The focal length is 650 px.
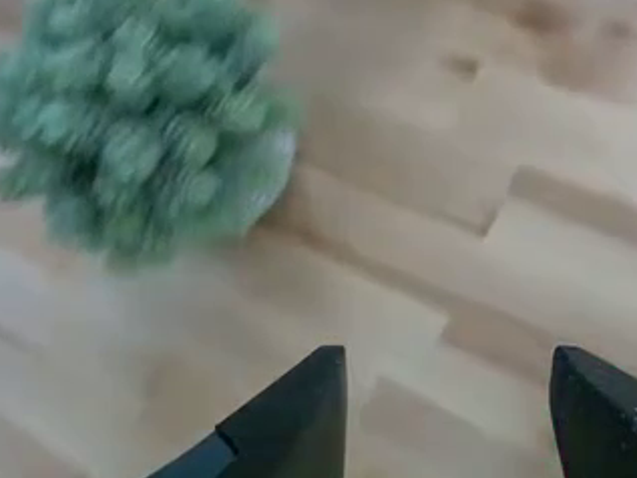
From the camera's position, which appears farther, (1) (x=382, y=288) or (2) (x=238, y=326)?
(2) (x=238, y=326)

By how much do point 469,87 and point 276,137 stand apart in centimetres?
11.5

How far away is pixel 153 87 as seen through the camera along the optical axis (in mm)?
281

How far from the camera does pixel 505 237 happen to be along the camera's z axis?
1.079 feet

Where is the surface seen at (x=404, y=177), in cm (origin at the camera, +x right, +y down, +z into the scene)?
(4.8, -3.3, 35.9)

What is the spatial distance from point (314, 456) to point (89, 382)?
0.368 metres

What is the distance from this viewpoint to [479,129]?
1.138 ft

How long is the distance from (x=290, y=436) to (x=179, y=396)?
33.1cm

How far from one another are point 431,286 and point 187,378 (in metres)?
0.153

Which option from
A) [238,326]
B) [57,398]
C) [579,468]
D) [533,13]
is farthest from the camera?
[57,398]

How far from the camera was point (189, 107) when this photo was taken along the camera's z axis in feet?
0.956

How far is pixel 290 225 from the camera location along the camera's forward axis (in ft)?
1.253

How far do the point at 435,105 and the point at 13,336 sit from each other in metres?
0.307

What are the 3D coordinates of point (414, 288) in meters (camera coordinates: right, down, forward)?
(0.052, 0.026, 0.344)

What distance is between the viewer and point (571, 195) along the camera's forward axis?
31.9 centimetres

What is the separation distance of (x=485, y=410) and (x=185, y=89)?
20.2cm

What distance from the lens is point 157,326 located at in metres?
0.404

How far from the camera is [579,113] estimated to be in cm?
32.6

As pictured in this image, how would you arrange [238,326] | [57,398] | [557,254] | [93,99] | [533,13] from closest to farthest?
1. [93,99]
2. [557,254]
3. [533,13]
4. [238,326]
5. [57,398]

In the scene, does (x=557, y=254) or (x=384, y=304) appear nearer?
(x=557, y=254)

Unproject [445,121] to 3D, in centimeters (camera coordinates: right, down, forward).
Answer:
(7.0, -6.4, 35.6)

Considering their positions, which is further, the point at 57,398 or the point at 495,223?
the point at 57,398

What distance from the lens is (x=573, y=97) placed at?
1.081 feet
